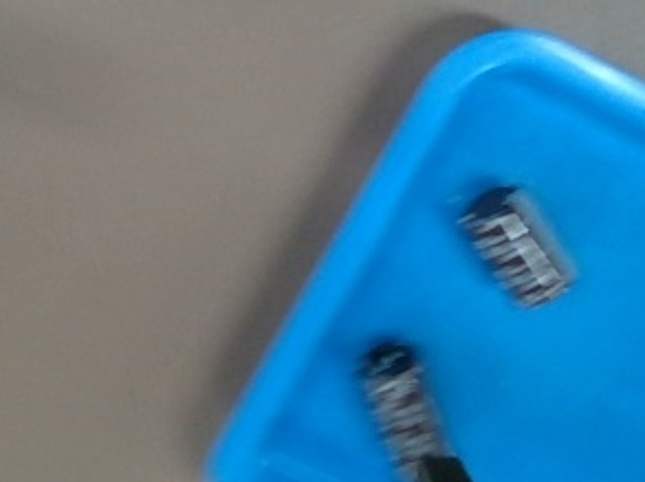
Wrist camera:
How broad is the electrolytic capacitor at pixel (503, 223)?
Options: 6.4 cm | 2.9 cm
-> 2.9 cm
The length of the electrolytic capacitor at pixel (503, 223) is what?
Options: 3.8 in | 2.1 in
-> 2.1 in
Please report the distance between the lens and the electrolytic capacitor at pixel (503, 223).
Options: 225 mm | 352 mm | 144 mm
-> 352 mm
